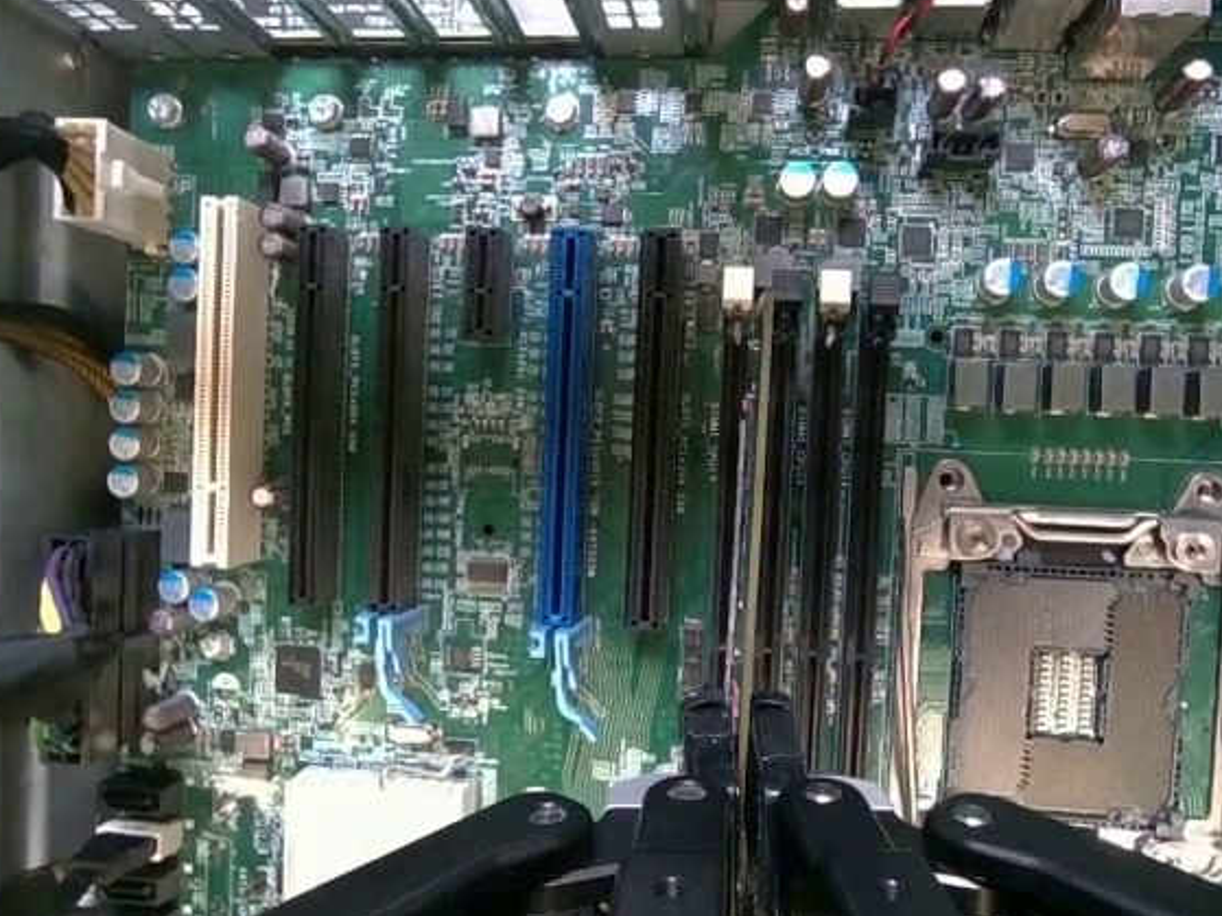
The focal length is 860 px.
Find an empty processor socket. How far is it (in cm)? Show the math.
Pixel: (1070, 683)
Edge pixels: (957, 683), (1177, 698)
Size in the image = sqrt((1177 - 957)**2 + (698 - 683)**2) = 221 px
True size ~ 4.8 cm
Depth = focal length * true size / size in the image = 860 * 4.8 / 221 = 18.7 cm
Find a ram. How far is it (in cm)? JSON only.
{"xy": [744, 541], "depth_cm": 19.6}
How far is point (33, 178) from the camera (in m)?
0.20
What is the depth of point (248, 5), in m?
0.18
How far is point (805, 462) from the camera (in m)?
0.20
